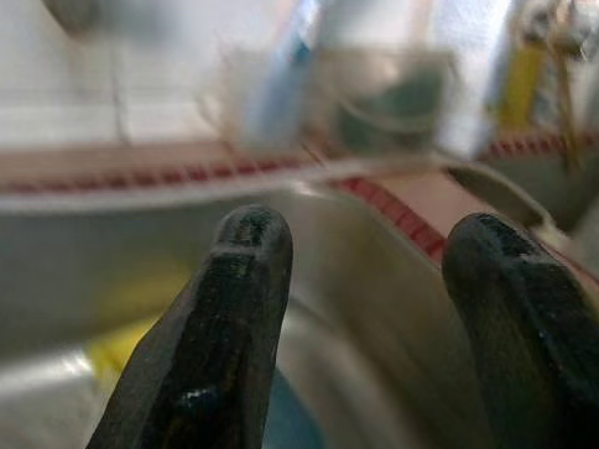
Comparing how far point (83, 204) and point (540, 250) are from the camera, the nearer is point (540, 250).
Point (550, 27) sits 51 centimetres from the camera.
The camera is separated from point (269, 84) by 38 centimetres.
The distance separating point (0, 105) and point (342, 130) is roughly 25 centimetres.
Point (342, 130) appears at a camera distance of 39 centimetres.
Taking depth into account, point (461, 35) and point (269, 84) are 18 centimetres apart.
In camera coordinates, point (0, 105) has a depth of 37 centimetres.
